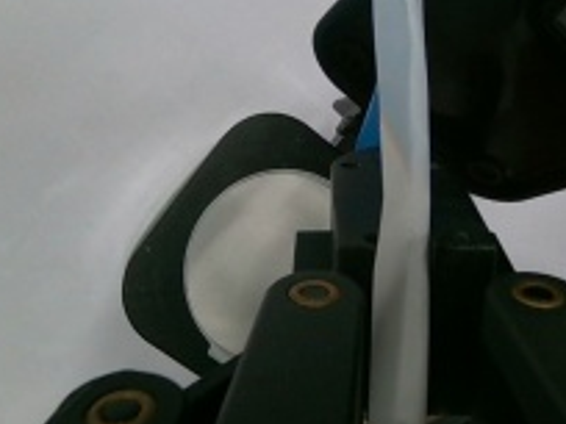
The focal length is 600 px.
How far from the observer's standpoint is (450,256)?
8.2 cm

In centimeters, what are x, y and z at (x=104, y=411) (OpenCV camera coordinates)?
(-1.8, 2.0, 6.2)

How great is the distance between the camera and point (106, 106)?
9.34 inches

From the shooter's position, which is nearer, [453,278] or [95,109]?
[453,278]

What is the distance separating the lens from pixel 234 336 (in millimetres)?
170

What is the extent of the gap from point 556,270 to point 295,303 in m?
0.25

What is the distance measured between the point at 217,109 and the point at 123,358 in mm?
105

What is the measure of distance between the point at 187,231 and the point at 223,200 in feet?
0.04

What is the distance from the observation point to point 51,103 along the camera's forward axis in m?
0.23

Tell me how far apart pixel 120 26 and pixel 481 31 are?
16.0 cm

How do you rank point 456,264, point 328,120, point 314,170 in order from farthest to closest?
point 328,120 → point 314,170 → point 456,264

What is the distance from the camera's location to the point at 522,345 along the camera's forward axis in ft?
0.21

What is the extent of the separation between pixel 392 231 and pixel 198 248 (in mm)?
89

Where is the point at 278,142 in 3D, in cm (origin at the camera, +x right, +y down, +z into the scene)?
(-0.1, -2.0, 16.9)

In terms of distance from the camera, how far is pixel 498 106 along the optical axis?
0.14 metres

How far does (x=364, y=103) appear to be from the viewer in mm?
164

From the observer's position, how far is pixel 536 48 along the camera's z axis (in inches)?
4.61

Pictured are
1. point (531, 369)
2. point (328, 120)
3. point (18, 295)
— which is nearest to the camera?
point (531, 369)

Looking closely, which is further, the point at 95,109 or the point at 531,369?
the point at 95,109

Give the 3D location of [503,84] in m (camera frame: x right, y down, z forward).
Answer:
(0.050, -0.029, 0.131)

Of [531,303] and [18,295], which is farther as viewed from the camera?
[18,295]

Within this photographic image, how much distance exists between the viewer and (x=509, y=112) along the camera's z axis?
0.14m

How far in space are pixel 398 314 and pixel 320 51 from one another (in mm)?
91
